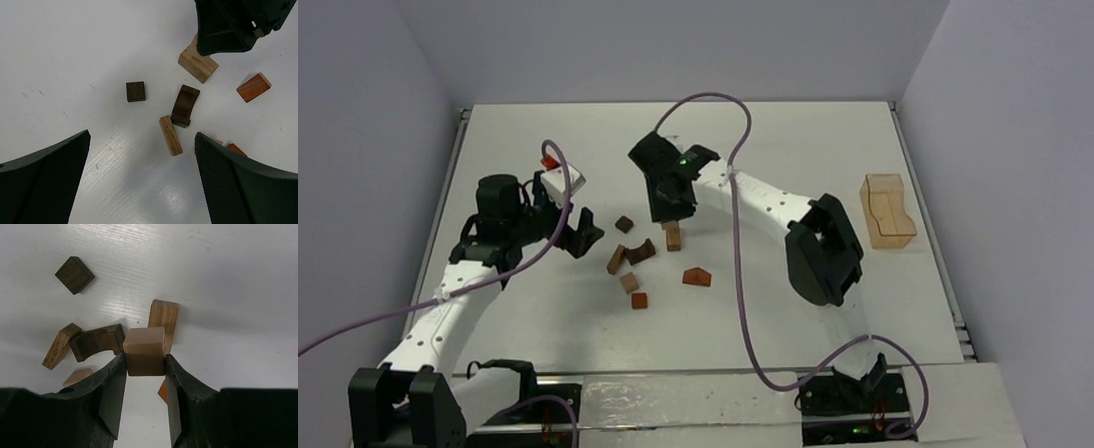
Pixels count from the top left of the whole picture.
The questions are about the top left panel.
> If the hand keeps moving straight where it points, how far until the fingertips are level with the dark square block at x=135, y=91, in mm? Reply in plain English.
Around 135 mm to go.
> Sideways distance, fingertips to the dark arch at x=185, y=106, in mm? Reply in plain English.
Estimate: 64 mm right.
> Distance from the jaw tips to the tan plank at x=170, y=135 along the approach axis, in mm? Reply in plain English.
About 65 mm.
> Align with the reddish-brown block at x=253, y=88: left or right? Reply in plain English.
Right for the reddish-brown block at x=253, y=88.
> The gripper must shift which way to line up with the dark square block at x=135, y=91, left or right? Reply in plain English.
Left, judging by the image.
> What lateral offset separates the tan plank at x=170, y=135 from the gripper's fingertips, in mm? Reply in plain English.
From here, 38 mm right.
